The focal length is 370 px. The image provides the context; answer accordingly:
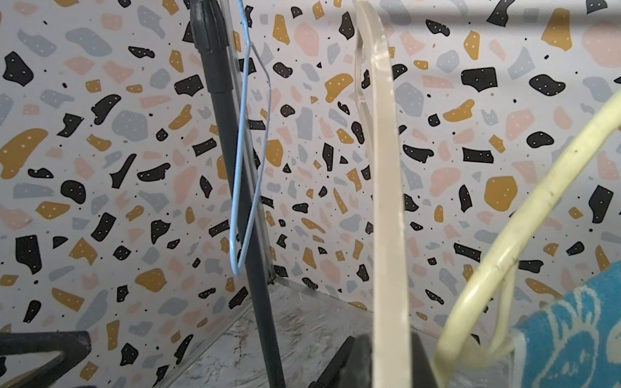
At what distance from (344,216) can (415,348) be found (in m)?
0.738

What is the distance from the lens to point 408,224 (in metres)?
0.733

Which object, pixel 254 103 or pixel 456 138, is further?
pixel 254 103

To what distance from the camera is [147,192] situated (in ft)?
2.580

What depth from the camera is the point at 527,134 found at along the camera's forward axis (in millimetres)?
518

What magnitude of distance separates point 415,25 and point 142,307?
71.4 centimetres

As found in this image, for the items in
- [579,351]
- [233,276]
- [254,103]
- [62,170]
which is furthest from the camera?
[233,276]

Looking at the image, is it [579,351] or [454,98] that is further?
[454,98]

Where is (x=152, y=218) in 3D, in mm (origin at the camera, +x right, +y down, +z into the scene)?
(-292, 36, 805)

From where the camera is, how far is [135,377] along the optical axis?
2.795 ft

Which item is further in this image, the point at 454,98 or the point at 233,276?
the point at 233,276

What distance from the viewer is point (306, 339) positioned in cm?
84.3

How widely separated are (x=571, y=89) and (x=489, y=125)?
5.13 inches

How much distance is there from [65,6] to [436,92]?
1.936 feet

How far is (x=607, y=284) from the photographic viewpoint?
0.587ft

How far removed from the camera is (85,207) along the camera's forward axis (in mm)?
715

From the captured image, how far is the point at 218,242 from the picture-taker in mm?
934

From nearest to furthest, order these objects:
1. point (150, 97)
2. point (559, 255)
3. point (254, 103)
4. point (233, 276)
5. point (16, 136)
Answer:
point (559, 255)
point (16, 136)
point (150, 97)
point (254, 103)
point (233, 276)

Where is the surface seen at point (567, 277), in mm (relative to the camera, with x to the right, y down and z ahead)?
(427, 133, 563)

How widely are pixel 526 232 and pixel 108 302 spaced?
2.626 ft

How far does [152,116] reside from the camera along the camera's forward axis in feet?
2.487

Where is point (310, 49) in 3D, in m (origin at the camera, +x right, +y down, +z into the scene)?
(0.001, -0.261, 0.704)

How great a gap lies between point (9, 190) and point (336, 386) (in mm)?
581
